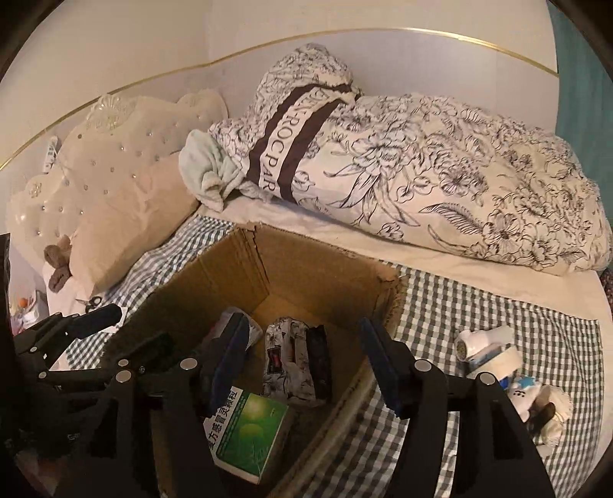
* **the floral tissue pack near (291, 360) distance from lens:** 28 cm.
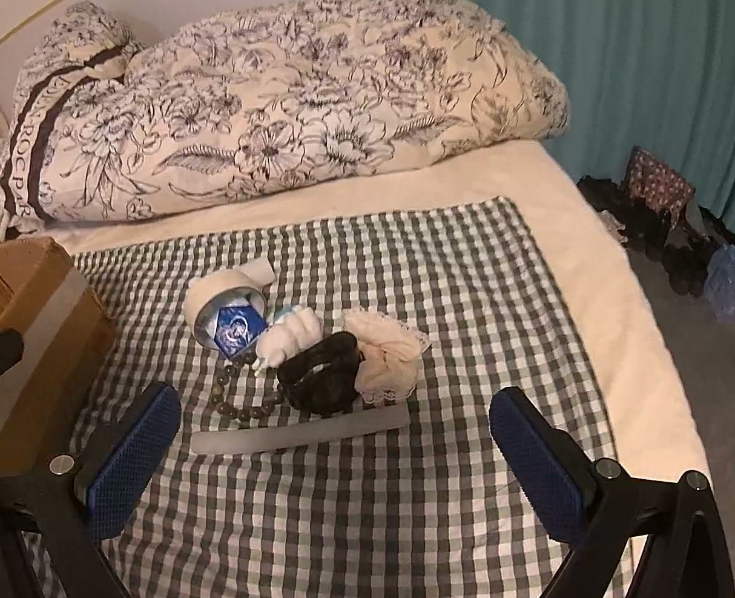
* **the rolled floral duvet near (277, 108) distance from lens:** 50 cm.
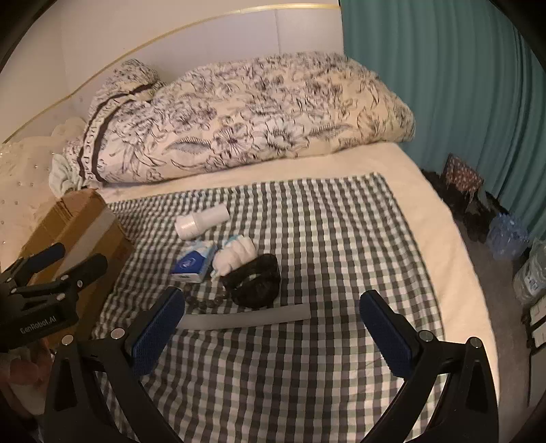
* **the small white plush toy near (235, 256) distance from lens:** 28 cm.
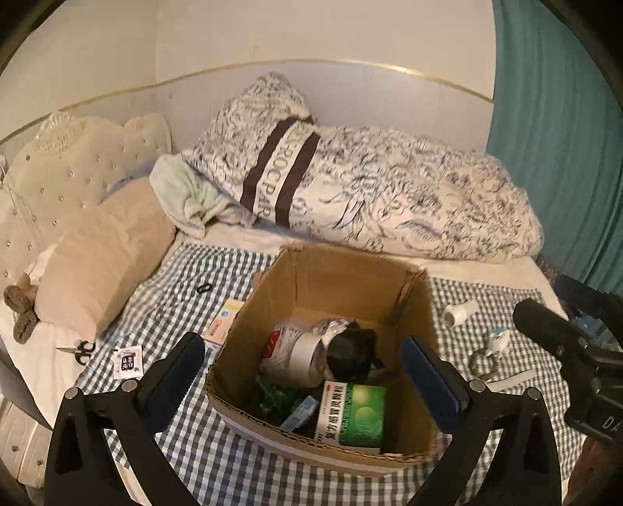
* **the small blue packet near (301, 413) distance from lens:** 26 cm.
